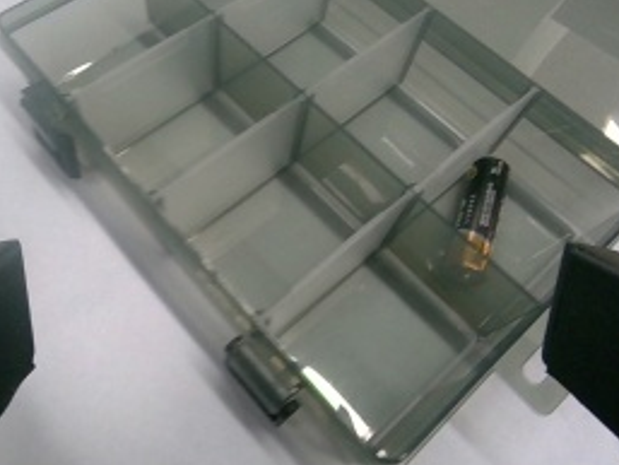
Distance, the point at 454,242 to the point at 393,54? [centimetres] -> 8.2
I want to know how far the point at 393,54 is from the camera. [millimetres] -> 206
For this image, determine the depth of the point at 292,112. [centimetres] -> 17.7
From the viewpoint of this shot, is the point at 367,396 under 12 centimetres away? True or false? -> False.
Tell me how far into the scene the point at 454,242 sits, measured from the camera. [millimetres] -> 166
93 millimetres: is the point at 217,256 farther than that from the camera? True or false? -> True.
